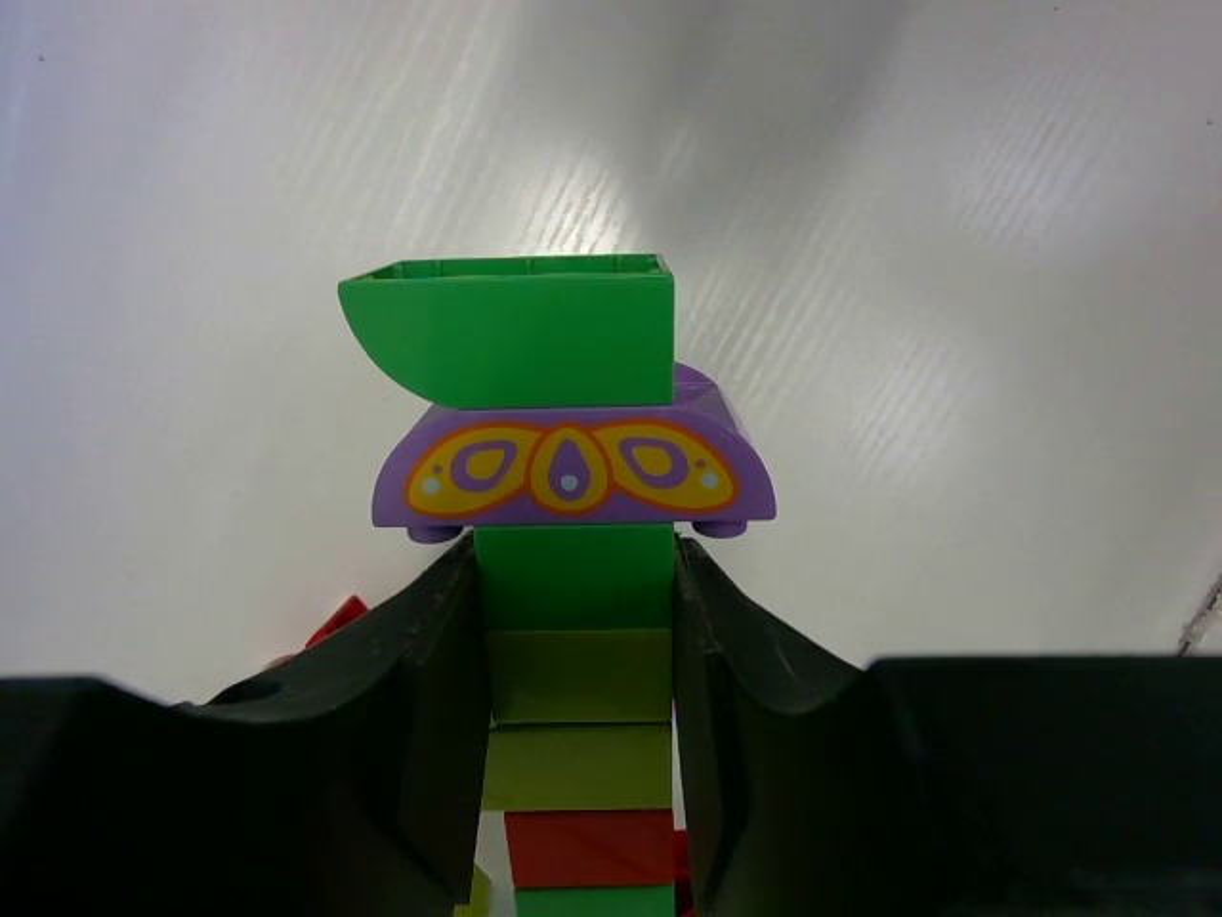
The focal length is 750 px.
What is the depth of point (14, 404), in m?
0.223
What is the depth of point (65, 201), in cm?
21.6
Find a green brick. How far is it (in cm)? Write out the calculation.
Location: (548, 577)
Edges: (480, 579), (673, 576)
Apparent size = sqrt((673 - 480)^2 + (579 - 576)^2) = 193 px
True size: about 3.1 cm
Distance = focal length * true size / apparent size = 750 * 3.1 / 193 = 12.0 cm
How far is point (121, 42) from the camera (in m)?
0.211
